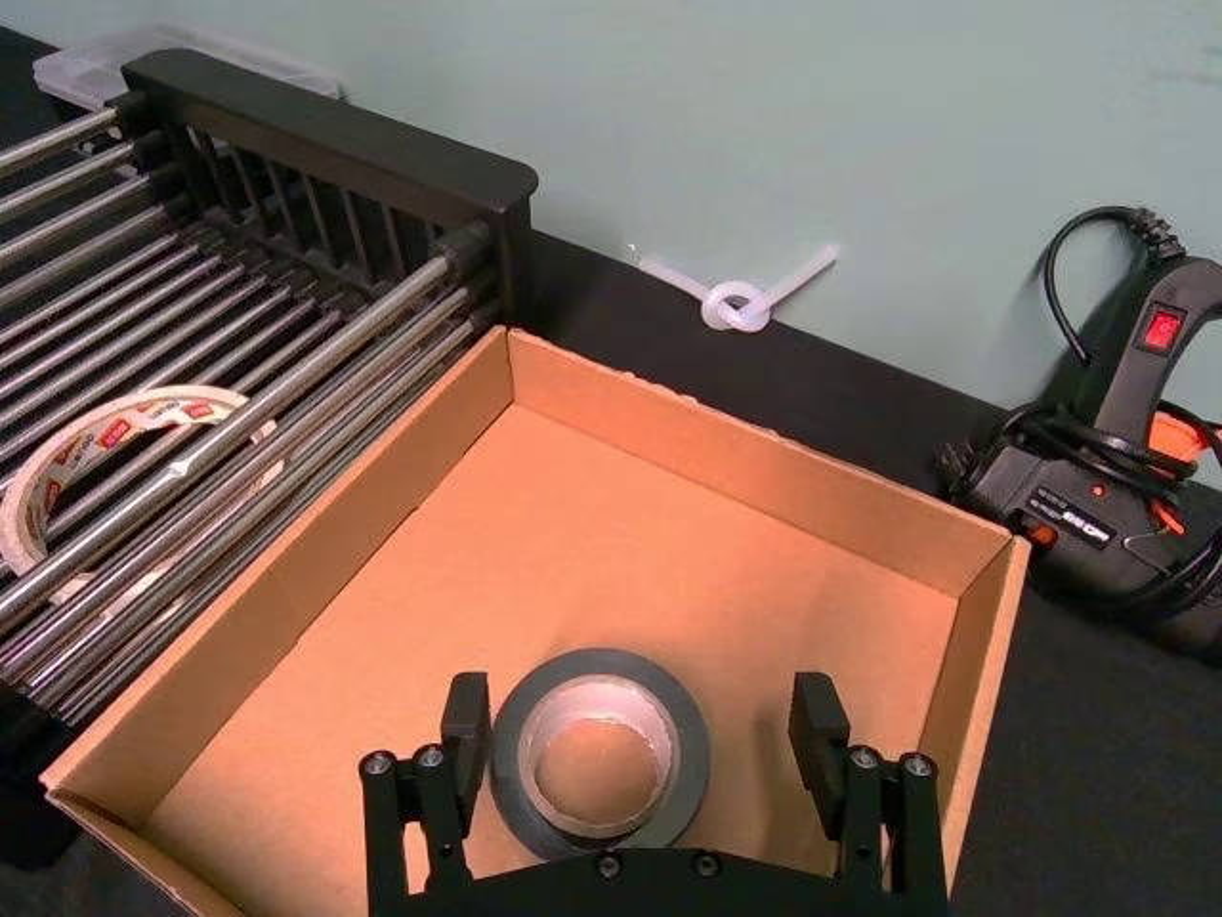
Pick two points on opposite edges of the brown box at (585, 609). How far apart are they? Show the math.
Physical size: about 24.2 cm
Edge pixels: (178, 640), (1019, 578)
Size in pixels = sqrt((1019 - 178)^2 + (640 - 578)^2) = 843 px
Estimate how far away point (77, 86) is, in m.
0.407
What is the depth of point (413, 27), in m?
0.355
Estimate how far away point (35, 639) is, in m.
0.182
